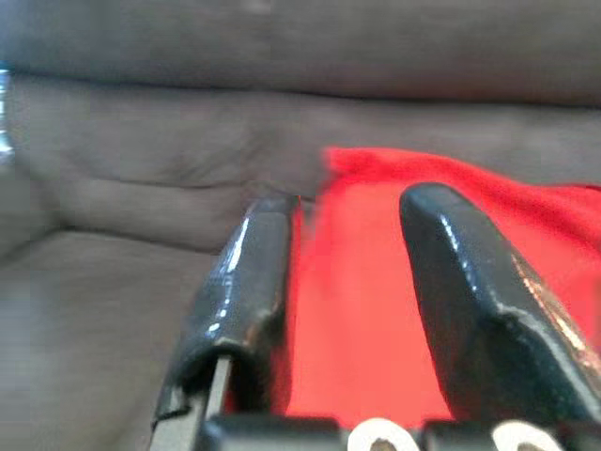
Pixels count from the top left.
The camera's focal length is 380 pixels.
Judging by eye, the spot at pixel (496, 164) is 56.0 cm from the camera.
The depth of the spot at pixel (362, 349) is 35.7 cm.
Comparing the spot at pixel (339, 322) and the spot at pixel (4, 215), the more distant object is the spot at pixel (4, 215).
Comparing how far the spot at pixel (286, 190) and the spot at pixel (587, 284) are from the camera, the nearer is the spot at pixel (587, 284).
The spot at pixel (587, 284) and the spot at pixel (362, 349) sit about 30.9 cm from each other.
The vector from the spot at pixel (496, 164) to the spot at pixel (277, 118) has a length of 36.3 cm.
Along the camera's viewing axis, the spot at pixel (277, 118) is 67.2 cm out.
